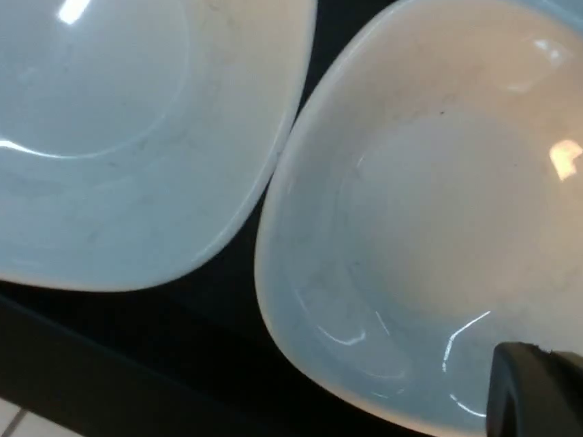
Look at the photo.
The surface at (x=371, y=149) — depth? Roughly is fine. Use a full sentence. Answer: The surface at (x=371, y=149) is at a depth of 19cm.
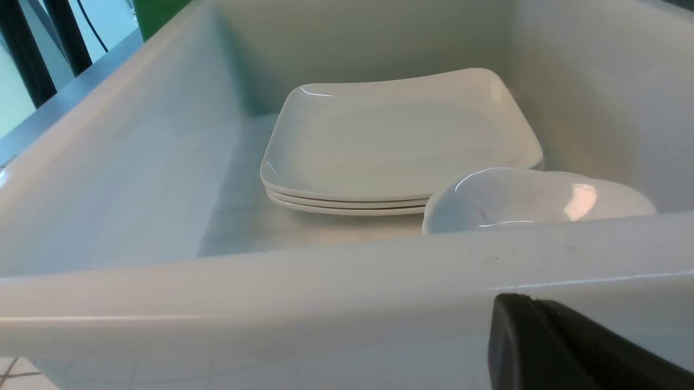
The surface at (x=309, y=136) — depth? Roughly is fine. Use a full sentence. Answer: The surface at (x=309, y=136) is at a depth of 46cm.
